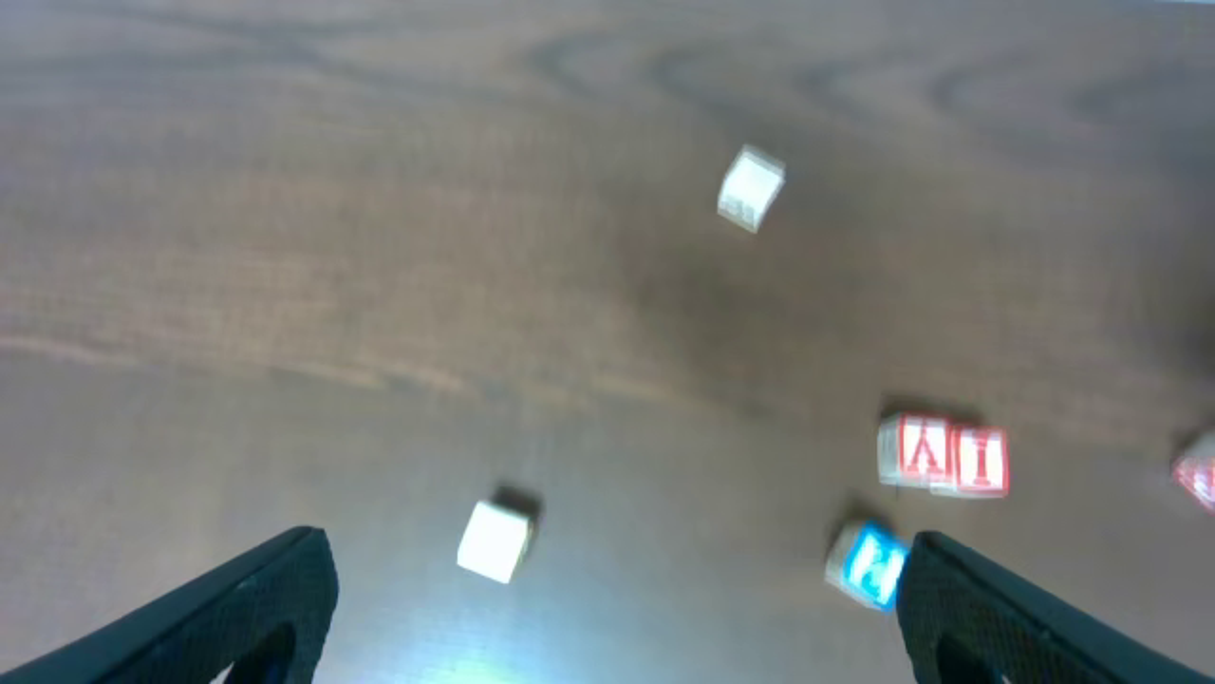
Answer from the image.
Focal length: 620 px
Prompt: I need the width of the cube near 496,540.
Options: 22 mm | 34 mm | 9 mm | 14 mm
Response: 34 mm

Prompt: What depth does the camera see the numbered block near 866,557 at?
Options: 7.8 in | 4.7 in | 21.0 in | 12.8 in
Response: 12.8 in

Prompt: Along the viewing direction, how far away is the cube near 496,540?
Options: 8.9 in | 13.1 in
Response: 13.1 in

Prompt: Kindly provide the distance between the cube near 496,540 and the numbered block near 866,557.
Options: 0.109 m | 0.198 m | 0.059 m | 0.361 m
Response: 0.198 m

